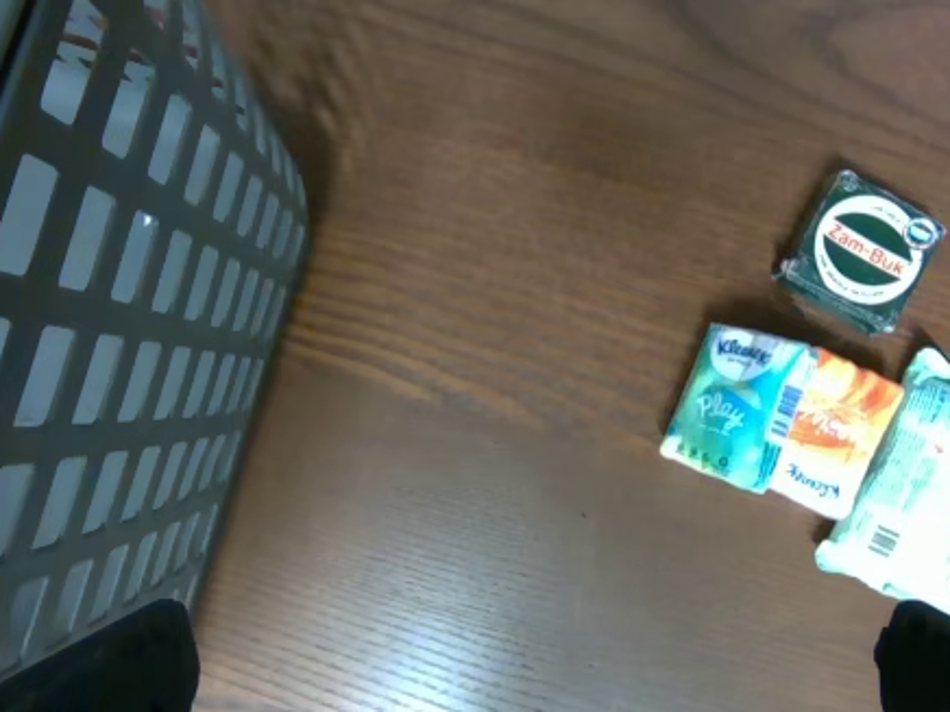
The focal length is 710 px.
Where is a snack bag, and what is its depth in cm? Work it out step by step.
Location: (853, 399)
Edge pixels: (802, 501), (862, 368)
Size in the image = √((862 − 802)² + (501 − 368)²) = 146 px
Real size ≈ 7.3 cm
Distance = focal length × real size / size in the image = 710 × 7.3 / 146 = 35.5 cm
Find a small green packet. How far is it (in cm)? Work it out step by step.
Location: (870, 238)
Edge pixels: (830, 309), (895, 195)
Size in the image = √((895 − 830)² + (309 − 195)²) = 131 px
Real size ≈ 6.6 cm
Distance = focal length × real size / size in the image = 710 × 6.6 / 131 = 35.8 cm
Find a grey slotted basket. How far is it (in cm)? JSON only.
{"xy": [33, 467], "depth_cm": 18.8}
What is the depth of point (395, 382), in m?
0.385
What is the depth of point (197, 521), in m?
0.332
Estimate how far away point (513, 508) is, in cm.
38.1
